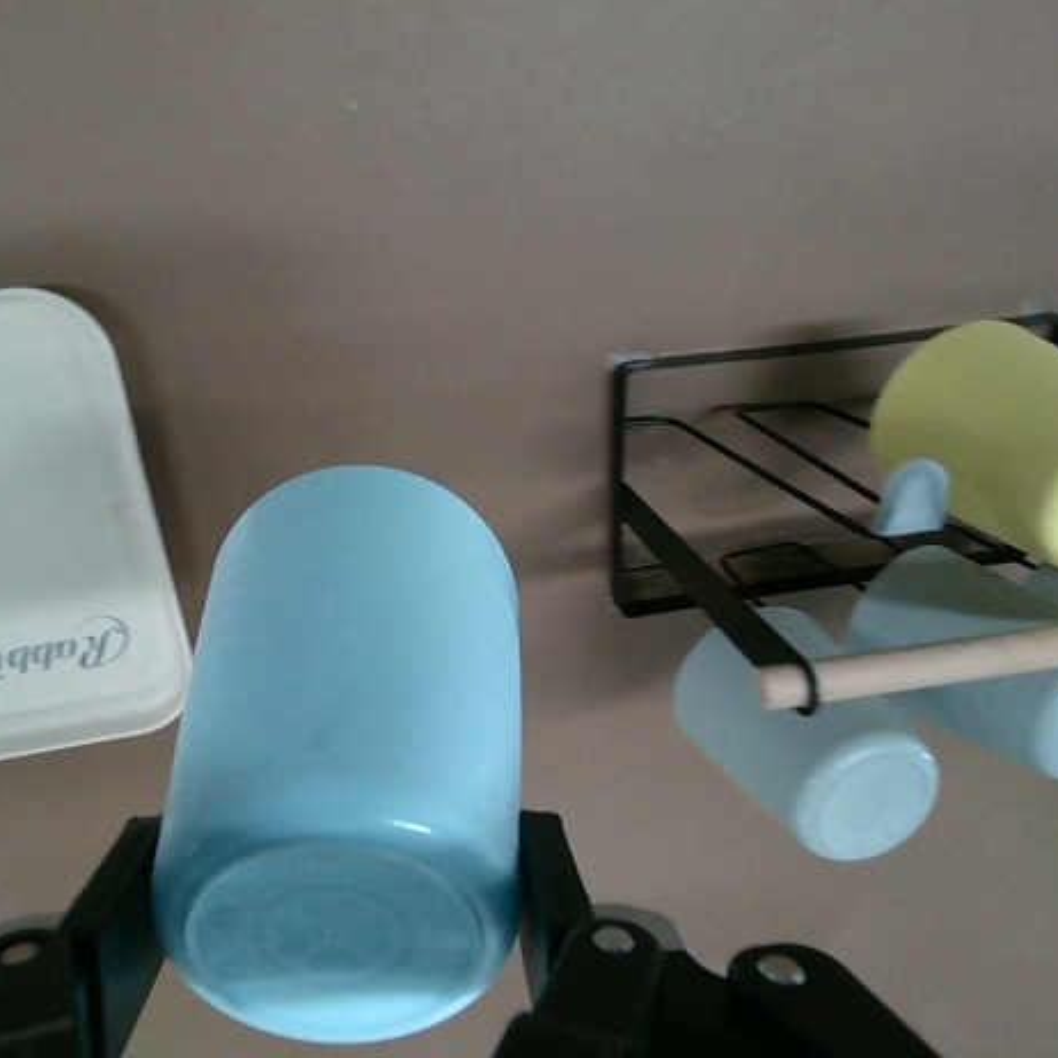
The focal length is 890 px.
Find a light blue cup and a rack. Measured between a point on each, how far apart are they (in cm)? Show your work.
Light blue cup: pixel (340, 898), depth ≈ 12.5 cm
Rack: pixel (814, 498), depth ≈ 44.7 cm
Gap across the image ≈ 22.7 cm
Depth gap = 44.7 - 12.5 = 32.2 cm
Straight-line distance = √(gap across the image² + depth gap²) = √(22.7² + 32.2²) = 39.4 cm
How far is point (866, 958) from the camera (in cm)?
60.4
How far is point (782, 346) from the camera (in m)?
0.418
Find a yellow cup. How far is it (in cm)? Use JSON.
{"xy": [1022, 422], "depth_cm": 29.8}
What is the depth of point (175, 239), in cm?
36.4
